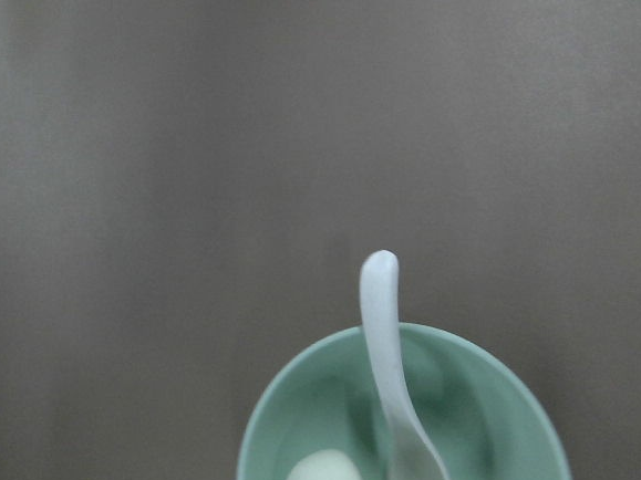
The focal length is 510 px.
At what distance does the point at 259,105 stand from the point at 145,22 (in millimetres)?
126

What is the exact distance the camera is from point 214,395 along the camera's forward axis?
292 mm

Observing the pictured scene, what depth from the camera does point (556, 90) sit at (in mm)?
292

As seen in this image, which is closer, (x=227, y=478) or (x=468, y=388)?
(x=468, y=388)

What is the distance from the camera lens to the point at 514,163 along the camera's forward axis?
28.6 centimetres

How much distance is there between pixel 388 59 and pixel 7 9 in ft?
1.094

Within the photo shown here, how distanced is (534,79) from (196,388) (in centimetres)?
26.4

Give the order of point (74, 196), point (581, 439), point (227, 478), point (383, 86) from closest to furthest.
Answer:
1. point (581, 439)
2. point (227, 478)
3. point (383, 86)
4. point (74, 196)

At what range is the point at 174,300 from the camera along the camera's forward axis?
1.031 ft

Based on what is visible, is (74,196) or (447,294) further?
(74,196)

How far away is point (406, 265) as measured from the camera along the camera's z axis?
28.5 cm

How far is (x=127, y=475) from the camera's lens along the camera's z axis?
0.292 m

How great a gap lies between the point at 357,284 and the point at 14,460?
240 millimetres

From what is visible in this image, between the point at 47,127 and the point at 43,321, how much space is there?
14.7cm

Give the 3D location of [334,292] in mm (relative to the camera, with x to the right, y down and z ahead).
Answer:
(8, 30, 291)

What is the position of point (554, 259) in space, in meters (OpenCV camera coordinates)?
(0.121, 0.010, 0.268)

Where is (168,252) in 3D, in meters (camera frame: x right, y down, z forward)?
(-0.097, 0.008, 0.324)

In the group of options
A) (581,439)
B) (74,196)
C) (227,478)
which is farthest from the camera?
(74,196)

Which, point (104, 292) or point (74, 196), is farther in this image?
point (74, 196)

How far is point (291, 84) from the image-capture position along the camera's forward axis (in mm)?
336

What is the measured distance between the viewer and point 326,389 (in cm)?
26.4

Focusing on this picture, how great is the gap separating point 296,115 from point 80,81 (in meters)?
0.178

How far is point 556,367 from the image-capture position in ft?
0.833
